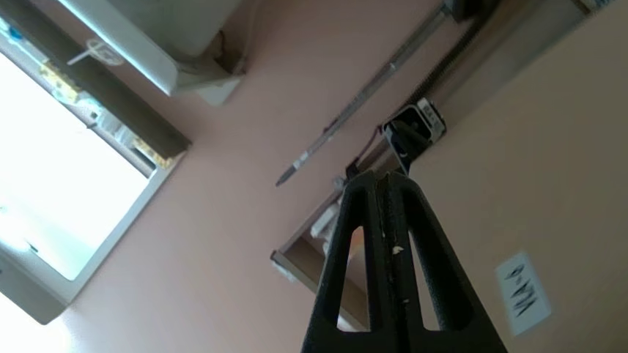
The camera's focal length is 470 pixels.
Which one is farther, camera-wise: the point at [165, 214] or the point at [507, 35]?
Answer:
The point at [165, 214].
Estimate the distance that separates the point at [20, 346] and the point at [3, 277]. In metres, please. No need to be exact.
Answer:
0.4m.
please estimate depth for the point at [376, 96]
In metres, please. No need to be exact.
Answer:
1.4m.
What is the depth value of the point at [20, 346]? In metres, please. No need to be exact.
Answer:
1.9m.
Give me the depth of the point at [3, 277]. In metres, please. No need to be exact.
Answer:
1.8m.
